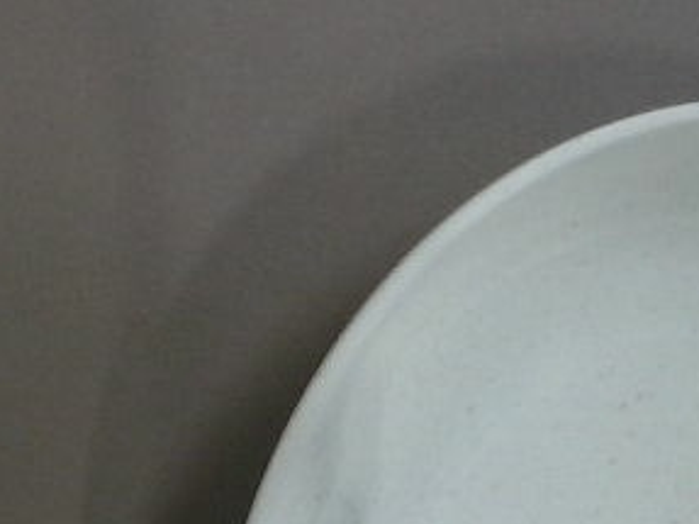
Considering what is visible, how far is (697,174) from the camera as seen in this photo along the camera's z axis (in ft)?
0.67

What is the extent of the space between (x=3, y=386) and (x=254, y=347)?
0.04 metres

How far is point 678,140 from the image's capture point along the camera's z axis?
195 millimetres

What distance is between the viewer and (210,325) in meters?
0.19

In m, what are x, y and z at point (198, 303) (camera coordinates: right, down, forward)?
(-0.025, 0.007, 0.185)

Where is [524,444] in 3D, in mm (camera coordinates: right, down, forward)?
(30, 31, 201)

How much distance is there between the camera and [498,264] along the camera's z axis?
19.3cm

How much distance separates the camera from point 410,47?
0.20 meters

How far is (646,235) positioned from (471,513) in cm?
5.8

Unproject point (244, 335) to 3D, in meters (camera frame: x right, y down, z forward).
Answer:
(-0.017, 0.012, 0.188)

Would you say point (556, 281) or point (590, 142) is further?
point (556, 281)

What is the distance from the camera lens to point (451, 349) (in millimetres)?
193

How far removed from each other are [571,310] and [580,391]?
0.01 m

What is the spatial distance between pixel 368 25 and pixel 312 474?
0.08 metres

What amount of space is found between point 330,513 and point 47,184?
68 mm

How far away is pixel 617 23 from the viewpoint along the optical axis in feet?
0.71

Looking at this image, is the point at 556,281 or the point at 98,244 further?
the point at 556,281

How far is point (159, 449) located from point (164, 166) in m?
0.05

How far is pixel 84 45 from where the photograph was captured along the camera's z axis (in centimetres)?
17.9

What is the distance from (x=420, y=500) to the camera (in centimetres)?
19.1
